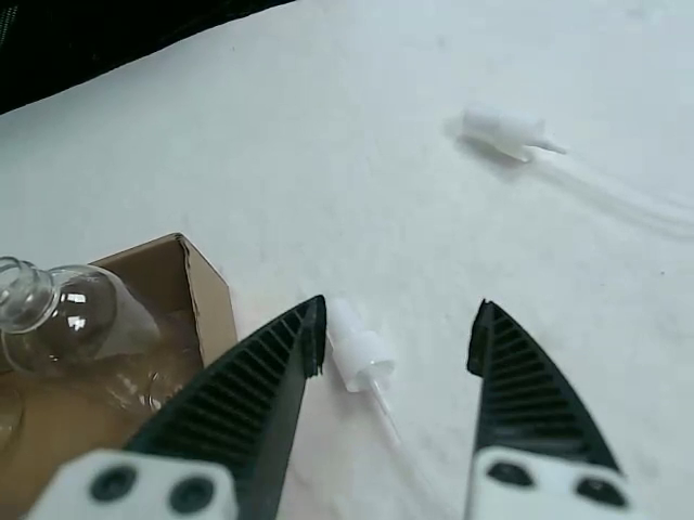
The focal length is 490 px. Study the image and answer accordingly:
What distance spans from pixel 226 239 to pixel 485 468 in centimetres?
24.3

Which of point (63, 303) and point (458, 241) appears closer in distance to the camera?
point (63, 303)

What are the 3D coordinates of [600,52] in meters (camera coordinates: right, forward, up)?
(0.161, 0.322, 0.136)

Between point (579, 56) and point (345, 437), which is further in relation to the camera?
point (579, 56)

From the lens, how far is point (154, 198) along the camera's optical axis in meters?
0.327

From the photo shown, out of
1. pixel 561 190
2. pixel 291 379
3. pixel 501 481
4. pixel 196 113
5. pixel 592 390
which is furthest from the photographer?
pixel 196 113

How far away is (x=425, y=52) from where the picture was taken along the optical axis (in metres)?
0.357

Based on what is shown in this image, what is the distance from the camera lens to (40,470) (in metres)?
0.240

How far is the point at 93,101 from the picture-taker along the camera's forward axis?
1.331ft

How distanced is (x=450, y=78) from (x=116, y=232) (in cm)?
24.4

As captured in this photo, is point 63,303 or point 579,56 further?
point 579,56

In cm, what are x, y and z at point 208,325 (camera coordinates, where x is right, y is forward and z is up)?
(-6.3, 21.0, -2.8)

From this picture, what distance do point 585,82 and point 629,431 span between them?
21.6 cm

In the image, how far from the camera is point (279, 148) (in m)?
0.330

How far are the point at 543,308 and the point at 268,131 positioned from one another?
0.217 meters

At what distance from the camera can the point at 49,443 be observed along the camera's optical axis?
0.248 metres

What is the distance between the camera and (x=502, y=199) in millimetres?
271

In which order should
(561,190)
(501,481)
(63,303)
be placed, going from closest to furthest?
1. (501,481)
2. (63,303)
3. (561,190)

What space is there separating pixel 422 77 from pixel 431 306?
18.0cm

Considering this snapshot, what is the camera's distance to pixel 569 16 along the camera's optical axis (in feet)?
1.142

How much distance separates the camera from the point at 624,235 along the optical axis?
0.245 m

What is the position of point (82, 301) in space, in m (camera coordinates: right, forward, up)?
(-0.091, 0.164, -0.014)

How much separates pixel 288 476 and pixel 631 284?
0.179 meters
